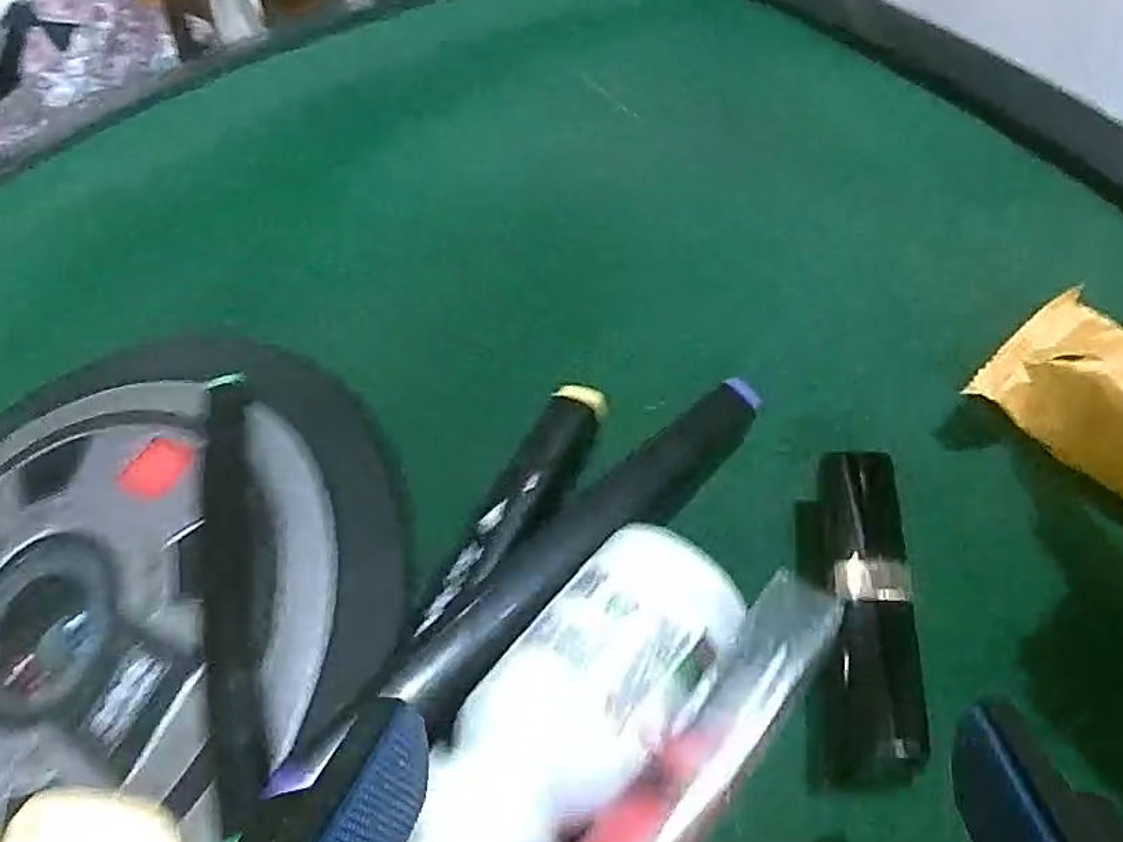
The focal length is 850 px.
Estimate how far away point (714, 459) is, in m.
0.216
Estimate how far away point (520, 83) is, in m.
0.380
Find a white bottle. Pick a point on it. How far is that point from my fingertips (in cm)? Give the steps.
Where the fingertips would meet: at (673, 717), depth ≈ 13.1 cm
White bottle: at (612, 666), depth ≈ 15.0 cm
Forward = object depth - fingertip depth = 15.0 - 13.1 = 1.9 cm
Right of the fingertips ≈ -1.1 cm
Down from the fingertips ≈ -0.4 cm
Straight-line distance = √(forward² + right² + down²) = √(1.9² + (-1.1)² + (-0.4)²) = 2.2 cm
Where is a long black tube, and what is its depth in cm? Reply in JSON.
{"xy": [659, 480], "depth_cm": 20.3}
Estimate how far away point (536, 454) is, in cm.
20.9
